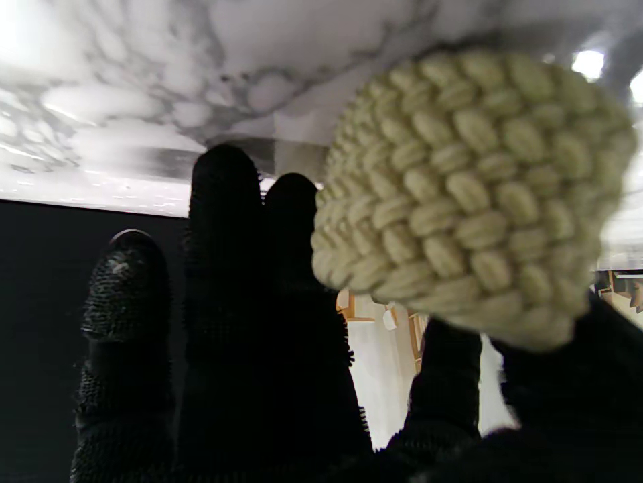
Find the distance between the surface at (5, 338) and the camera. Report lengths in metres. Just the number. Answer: 0.136
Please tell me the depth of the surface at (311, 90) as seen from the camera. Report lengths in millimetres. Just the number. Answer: 62
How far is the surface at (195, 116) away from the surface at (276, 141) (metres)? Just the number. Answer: 0.019
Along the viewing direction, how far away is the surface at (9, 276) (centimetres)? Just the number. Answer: 13.8
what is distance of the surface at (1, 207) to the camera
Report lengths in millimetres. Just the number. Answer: 138
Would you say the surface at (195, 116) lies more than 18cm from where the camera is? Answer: no
